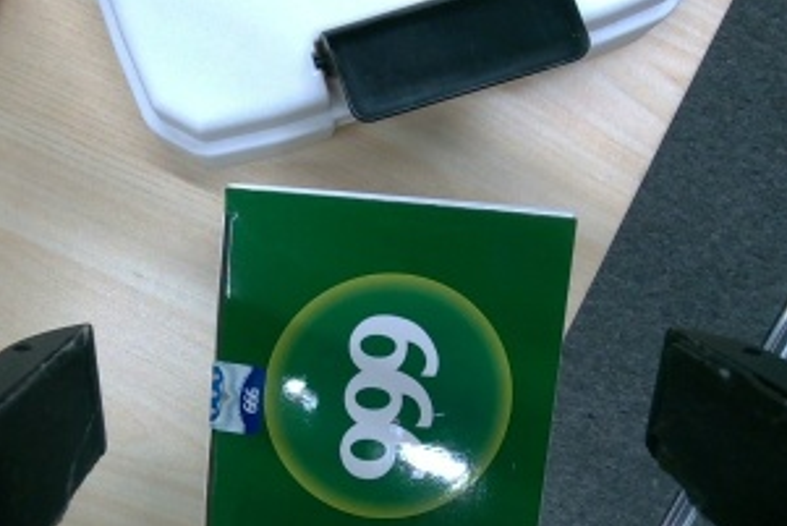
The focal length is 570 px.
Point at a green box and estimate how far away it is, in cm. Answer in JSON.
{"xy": [396, 297], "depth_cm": 12.0}
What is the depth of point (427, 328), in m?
0.121
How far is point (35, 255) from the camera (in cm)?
19.3
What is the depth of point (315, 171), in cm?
19.2
